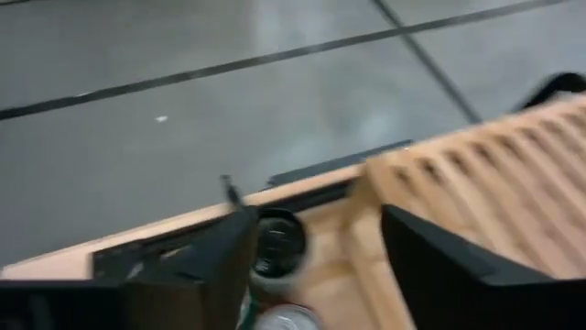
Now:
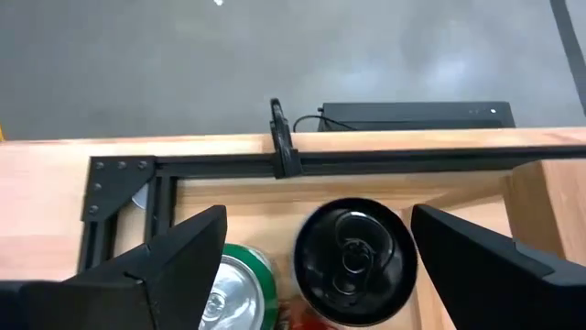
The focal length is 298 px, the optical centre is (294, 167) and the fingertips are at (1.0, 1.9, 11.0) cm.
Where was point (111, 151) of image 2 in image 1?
[106, 245]
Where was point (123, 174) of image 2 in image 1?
[119, 258]
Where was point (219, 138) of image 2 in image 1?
[189, 215]
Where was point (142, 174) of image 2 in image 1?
[134, 254]
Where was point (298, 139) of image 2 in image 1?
[253, 199]
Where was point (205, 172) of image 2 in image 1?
[183, 241]
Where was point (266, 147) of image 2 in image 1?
[228, 210]
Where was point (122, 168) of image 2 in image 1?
[118, 254]
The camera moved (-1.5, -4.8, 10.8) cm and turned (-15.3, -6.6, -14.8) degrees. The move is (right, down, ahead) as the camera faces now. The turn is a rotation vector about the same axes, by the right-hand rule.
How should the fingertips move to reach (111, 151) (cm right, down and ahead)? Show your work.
Same point in image 1: (106, 245)
Lens distortion: small
Without the rotation = (106, 245) rotated by (15.3, 6.6, 14.8) degrees = (150, 120)
Disparity in x = 150 - 111 = 39 px
Pixels from centre = 150 - 294 = -144 px
Depth = (focal length × move right - pixels from centre × move ahead) / disparity = (298 × (-1.5) - (-144) × 10.8) / 39 = (-447 - (-1555.2)) / 39 = 1108.2 / 39 = 28.4 cm
Right of the camera ≈ -17.7 cm
Down from the camera ≈ -1.5 cm
From the fingertips = (right, down, depth) - fingertips = (-17.7, -1.5, 28.4) - (1.0, 1.9, 11.0) = (-18.7, -3.4, 17.4) cm
Between the fingers? no
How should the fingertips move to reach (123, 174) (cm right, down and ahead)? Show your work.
Same point in image 1: (119, 258)
Lens distortion: small
Without the rotation = (119, 258) rotated by (15.3, 6.6, 14.8) degrees = (160, 135)
Disparity in y = 135 - 174 = -39 px
Pixels from centre = 135 - 167 = -32 px
Depth = (focal length × move down - pixels from centre × move ahead) / disparity = (298 × (-4.8) - (-32) × 10.8) / (-39) = (-1430.4 - (-345.6)) / (-39) = -1084.8 / (-39) = 27.8 cm
Right of the camera ≈ -16.2 cm
Down from the camera ≈ 0.7 cm
From the fingertips = (right, down, depth) - fingertips = (-16.2, 0.7, 27.8) - (1.0, 1.9, 11.0) = (-17.2, -1.2, 16.8) cm
Between the fingers? no
